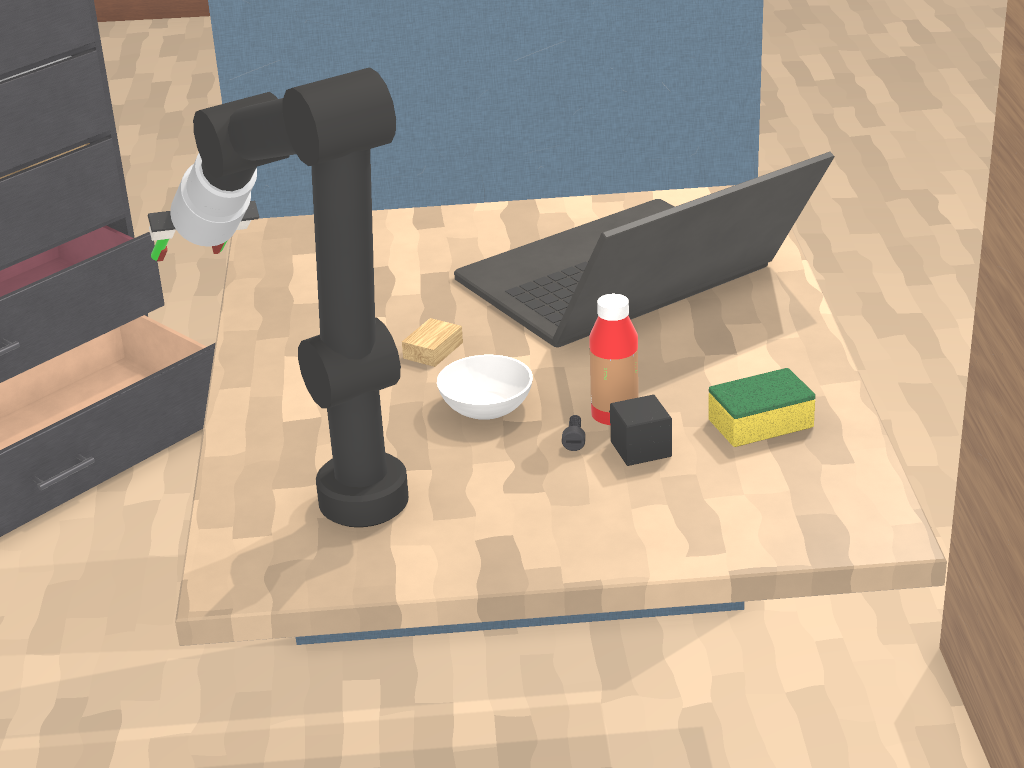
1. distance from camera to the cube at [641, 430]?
1.67m
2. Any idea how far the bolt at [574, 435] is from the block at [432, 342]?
0.23m
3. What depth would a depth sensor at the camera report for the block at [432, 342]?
1.86m
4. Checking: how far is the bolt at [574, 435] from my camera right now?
1.70m
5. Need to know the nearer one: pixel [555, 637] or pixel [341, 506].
pixel [341, 506]
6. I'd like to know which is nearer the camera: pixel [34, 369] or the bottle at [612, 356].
the bottle at [612, 356]
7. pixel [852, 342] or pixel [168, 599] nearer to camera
pixel [168, 599]
